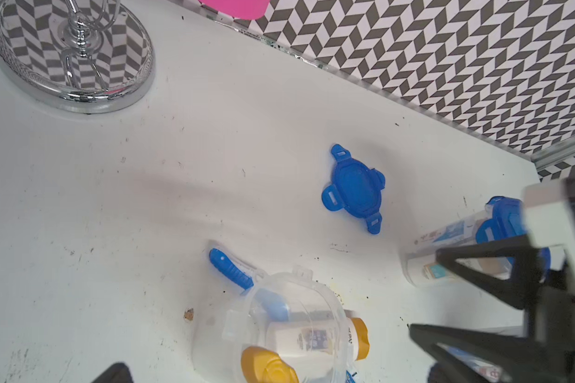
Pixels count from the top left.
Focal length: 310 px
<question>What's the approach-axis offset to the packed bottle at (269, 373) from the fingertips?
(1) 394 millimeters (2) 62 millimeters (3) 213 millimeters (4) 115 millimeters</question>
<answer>2</answer>
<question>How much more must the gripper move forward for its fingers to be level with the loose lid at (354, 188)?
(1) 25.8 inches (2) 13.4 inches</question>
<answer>2</answer>
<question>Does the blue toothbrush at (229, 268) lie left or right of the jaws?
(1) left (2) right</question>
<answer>1</answer>
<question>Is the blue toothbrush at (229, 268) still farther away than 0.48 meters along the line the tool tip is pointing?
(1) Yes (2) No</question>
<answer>2</answer>
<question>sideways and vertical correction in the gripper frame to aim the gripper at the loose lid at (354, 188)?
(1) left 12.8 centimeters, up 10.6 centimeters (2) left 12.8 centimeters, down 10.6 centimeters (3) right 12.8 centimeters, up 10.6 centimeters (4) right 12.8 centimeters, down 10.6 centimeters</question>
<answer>4</answer>
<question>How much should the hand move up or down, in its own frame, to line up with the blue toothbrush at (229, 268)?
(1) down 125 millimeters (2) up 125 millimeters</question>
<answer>1</answer>
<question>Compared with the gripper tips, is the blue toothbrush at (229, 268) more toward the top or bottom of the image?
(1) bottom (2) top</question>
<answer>2</answer>
